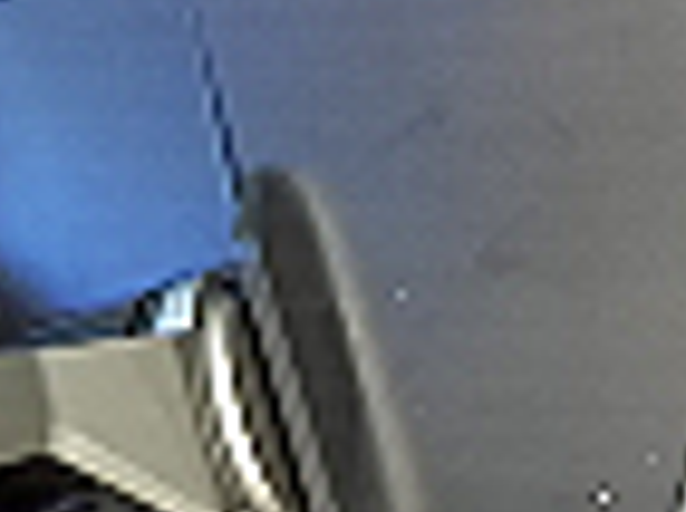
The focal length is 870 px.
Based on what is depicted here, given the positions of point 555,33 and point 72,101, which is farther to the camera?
point 72,101

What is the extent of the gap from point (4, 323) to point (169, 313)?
18.5 cm

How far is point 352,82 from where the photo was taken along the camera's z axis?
421 mm

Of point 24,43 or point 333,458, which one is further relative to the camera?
point 24,43

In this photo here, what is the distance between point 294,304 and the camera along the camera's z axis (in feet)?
1.334

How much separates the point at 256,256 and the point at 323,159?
0.197 feet

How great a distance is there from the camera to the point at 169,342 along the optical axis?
0.322m

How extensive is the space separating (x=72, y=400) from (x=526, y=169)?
22.7 centimetres

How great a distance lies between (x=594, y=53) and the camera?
0.403 m

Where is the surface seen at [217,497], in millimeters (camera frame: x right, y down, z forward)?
(-47, 92, 325)

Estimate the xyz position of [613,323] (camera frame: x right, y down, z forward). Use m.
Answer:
(0.108, 0.029, 0.383)

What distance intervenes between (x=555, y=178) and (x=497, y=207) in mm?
26

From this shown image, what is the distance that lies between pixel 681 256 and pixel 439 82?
12.4 cm

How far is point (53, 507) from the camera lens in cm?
27.1

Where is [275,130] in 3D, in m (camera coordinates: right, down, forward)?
(-0.033, -0.060, 0.425)

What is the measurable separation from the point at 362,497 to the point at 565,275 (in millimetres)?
128

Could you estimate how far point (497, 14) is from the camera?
41.4cm

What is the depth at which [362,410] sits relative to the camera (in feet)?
1.292

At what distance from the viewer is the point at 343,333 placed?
40.1 centimetres

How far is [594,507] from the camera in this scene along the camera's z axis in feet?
1.224

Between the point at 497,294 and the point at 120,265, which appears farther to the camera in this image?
the point at 120,265
